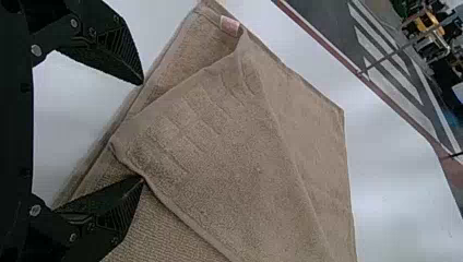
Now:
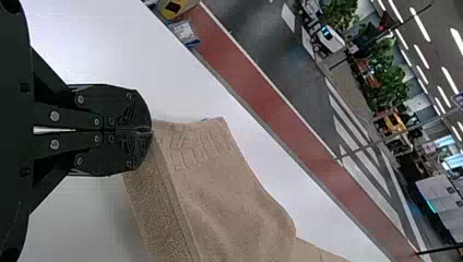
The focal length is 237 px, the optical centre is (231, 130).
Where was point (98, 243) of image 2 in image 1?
[100, 82]
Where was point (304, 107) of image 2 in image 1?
[320, 22]
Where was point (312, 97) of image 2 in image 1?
[329, 10]
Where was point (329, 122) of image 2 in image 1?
[351, 35]
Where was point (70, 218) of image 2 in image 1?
[60, 55]
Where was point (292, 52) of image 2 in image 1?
out of view
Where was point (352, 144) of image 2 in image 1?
[376, 54]
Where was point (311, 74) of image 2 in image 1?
out of view
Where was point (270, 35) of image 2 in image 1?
out of view
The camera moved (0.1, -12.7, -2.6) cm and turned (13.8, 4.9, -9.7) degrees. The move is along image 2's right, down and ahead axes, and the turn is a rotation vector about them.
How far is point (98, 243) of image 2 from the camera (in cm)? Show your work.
In image 1: (100, 82)
Lens distortion: small
With the camera's turn undone = (100, 82) rotated by (-13.8, -4.9, 9.7) degrees = (82, 115)
Parallax in y = 115 - 243 = -128 px
Pixels from centre = 115 - 130 = -15 px
Depth = (focal length * move down - pixels from centre * move ahead) / parallax = (237 * (-12.7) - (-15) * (-2.6)) / (-128) = (-3009.9 - 39) / (-128) = -3048.9 / (-128) = 23.8 cm
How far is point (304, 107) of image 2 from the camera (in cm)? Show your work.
In image 1: (320, 22)
Lens distortion: small
With the camera's turn undone = (320, 22) rotated by (-13.8, -4.9, 9.7) degrees = (303, 100)
Parallax in y = 100 - 107 = -7 px, too small to triangulate
Estimated depth ≈ 379.0 cm
